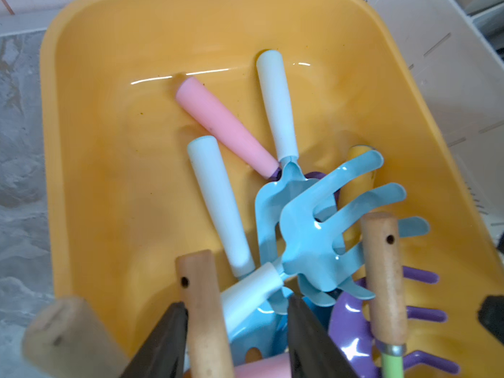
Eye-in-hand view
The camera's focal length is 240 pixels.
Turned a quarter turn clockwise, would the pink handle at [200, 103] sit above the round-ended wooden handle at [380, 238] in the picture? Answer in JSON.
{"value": "yes"}
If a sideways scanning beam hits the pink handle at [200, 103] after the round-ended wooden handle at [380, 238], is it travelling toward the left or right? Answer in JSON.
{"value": "left"}
